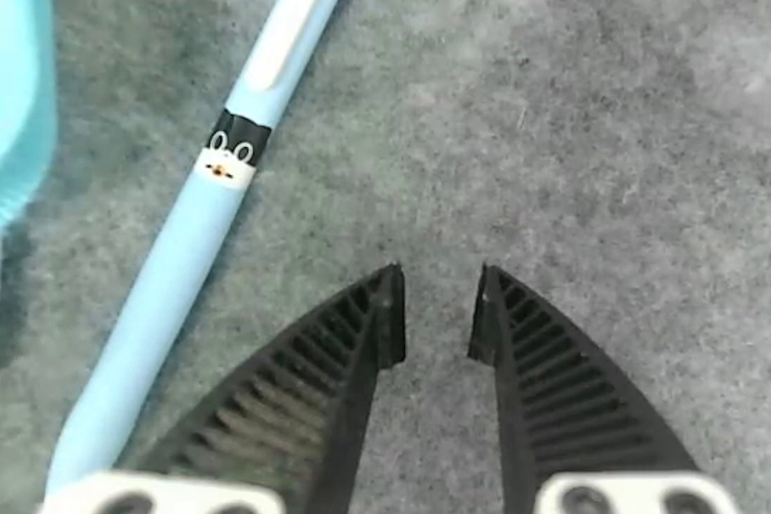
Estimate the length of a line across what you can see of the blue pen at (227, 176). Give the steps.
Real span ~ 1.0 cm
Edges: (197, 162), (246, 186)
Span in the image = sqrt((246 - 197)**2 + (186 - 162)**2) = 55 px
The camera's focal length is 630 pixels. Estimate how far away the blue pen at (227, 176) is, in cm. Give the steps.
Distance = focal length * real span / span in the image = 630 * 1.0 / 55 = 11.5 cm
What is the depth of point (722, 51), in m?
0.150
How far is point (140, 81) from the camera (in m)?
0.130
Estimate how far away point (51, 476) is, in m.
0.117
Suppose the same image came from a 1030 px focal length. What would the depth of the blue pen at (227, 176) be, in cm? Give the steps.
Distance = focal length * real span / span in the image = 1030 * 1.0 / 55 = 18.7 cm
